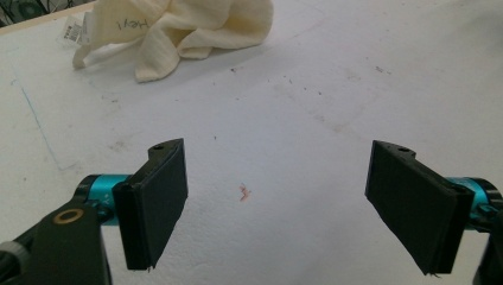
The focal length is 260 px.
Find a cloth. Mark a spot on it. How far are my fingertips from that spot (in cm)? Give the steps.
Where the fingertips would meet: at (273, 159), depth ≈ 11.4 cm
Cloth: at (184, 26), depth ≈ 25.0 cm
Ahead = object depth − fingertip depth = 25.0 − 11.4 = 13.6 cm
Right of the fingertips ≈ -7.5 cm
Down from the fingertips ≈ -12.0 cm
Total distance = √(ahead² + right² + down²) = √(13.6² + (-7.5)² + (-12.0)²) = 19.6 cm
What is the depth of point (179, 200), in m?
0.096
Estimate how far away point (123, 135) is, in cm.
20.8
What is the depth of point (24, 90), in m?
0.246
